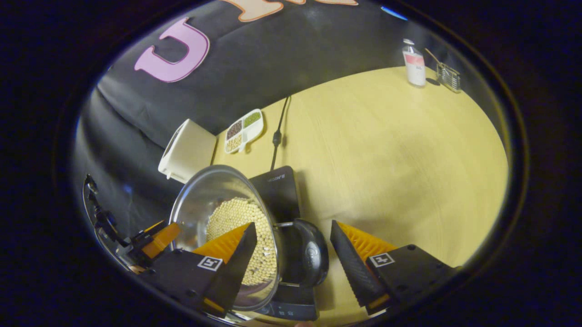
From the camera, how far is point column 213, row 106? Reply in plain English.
Relative to the camera, point column 213, row 106 sits at a depth of 41.4 cm.

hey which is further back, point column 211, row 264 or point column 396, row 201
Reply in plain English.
Seen from the camera, of point column 211, row 264 and point column 396, row 201 the further one is point column 396, row 201.

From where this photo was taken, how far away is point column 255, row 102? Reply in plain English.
Point column 255, row 102 has a depth from the camera of 44.1 cm.

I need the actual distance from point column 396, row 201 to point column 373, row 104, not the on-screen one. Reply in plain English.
As the crow flies, point column 396, row 201 to point column 373, row 104 is 22.5 cm.

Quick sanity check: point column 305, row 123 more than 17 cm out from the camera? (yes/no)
yes

